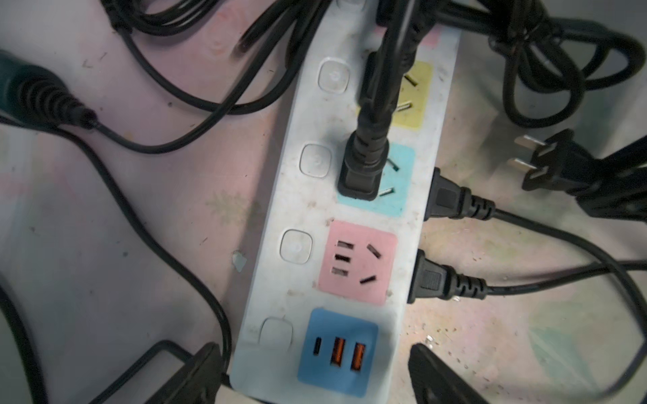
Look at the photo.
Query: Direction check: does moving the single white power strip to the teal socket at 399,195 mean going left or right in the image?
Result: Right.
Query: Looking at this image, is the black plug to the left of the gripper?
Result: No.
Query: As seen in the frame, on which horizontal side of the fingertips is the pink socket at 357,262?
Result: Right.
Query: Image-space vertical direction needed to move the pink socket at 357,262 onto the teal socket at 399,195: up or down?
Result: Up.
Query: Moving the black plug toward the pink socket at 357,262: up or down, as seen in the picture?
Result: Down.
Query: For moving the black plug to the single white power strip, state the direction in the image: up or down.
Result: Down.
